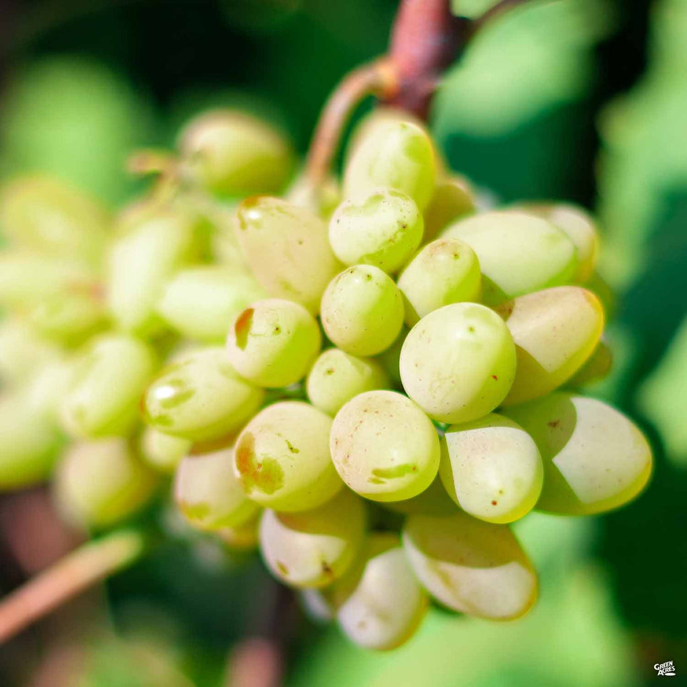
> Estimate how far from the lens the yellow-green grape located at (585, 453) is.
From where the picture was taken, the yellow-green grape located at (585, 453) is about 15.5 cm away.
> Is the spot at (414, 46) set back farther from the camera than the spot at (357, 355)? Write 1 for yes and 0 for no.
1
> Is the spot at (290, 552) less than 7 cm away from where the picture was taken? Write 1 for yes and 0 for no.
0
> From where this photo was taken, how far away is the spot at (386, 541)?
In this image, the depth of the spot at (386, 541) is roughly 17.0 cm.
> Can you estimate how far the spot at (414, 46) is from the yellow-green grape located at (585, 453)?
From the yellow-green grape located at (585, 453) to the spot at (414, 46) it is 7.9 cm.
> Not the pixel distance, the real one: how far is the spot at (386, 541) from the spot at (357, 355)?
Between the spot at (386, 541) and the spot at (357, 355), the distance is 3.3 cm.
